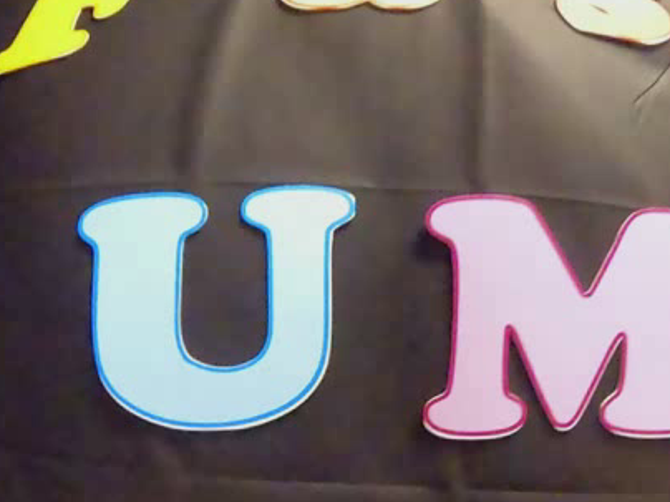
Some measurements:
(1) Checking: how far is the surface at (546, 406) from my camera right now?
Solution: 506 millimetres.
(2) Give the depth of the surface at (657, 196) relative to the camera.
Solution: 555 millimetres.
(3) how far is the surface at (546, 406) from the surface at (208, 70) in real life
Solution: 626 millimetres.
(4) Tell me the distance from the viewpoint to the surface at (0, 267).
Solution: 628 millimetres.
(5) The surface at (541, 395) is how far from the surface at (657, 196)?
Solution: 312 millimetres.
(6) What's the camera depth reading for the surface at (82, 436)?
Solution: 555 millimetres.
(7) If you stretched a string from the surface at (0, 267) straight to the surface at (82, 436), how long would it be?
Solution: 287 millimetres.
